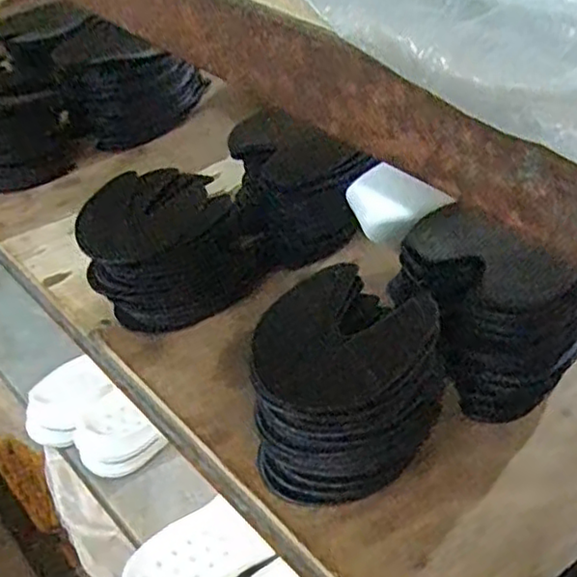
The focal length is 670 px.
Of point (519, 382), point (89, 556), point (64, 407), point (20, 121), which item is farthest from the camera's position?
point (89, 556)

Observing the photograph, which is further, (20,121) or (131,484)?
(131,484)

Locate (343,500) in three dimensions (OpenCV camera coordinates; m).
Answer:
(0.034, 0.128, 0.407)

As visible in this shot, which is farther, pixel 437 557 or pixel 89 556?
pixel 89 556

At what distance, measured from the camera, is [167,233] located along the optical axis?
18.58 inches

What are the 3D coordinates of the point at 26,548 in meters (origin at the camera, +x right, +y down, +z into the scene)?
(-0.646, 0.641, 1.664)

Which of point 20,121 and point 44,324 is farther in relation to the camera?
point 44,324

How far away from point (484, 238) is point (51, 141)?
1.667ft

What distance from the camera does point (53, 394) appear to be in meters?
0.91

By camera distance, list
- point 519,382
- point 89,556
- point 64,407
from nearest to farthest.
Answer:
1. point 519,382
2. point 64,407
3. point 89,556

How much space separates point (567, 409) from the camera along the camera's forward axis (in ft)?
1.52

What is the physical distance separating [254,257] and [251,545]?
1.236ft

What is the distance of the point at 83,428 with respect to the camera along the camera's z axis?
0.88 metres

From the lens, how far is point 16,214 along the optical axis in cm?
66.6

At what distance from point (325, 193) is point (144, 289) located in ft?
0.52

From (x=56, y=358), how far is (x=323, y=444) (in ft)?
2.49

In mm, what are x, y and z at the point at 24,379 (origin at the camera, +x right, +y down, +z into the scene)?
(-404, 140, 1033)

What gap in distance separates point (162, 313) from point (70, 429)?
45.0cm

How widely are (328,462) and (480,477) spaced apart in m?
0.10

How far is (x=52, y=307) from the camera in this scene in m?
0.56

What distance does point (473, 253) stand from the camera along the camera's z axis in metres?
0.43

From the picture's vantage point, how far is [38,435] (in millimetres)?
905

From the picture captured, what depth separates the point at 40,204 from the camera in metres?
0.66
